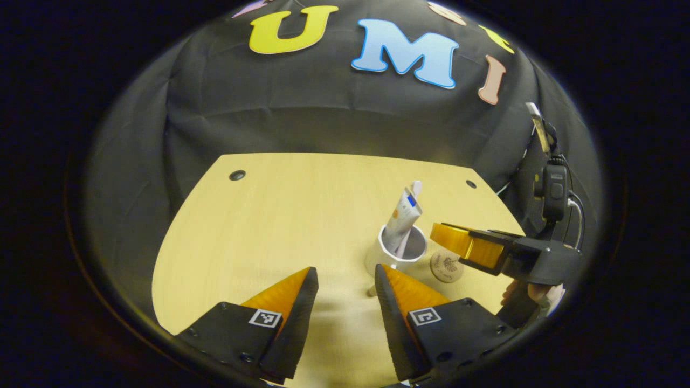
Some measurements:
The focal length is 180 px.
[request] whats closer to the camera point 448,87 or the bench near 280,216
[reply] The bench near 280,216.
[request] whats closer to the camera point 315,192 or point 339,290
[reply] Point 339,290.
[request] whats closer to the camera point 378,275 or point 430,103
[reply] Point 378,275.
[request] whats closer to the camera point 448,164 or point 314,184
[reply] Point 314,184.
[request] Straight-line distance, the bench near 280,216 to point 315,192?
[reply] 13.3 cm.
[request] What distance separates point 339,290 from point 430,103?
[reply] 76.2 cm.
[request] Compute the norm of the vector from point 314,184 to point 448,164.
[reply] 66.7 cm.
